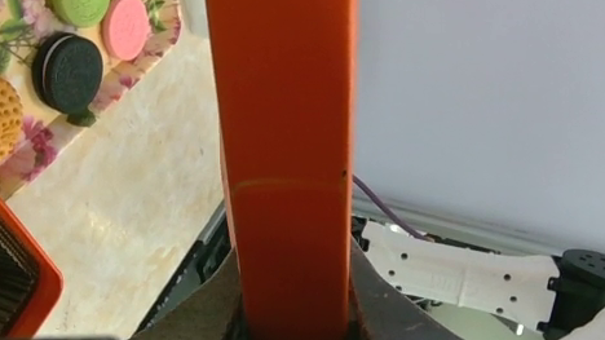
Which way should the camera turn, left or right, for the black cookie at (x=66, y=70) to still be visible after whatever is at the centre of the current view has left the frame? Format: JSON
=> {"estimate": "left"}
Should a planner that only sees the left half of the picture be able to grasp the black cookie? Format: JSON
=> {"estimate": "yes"}
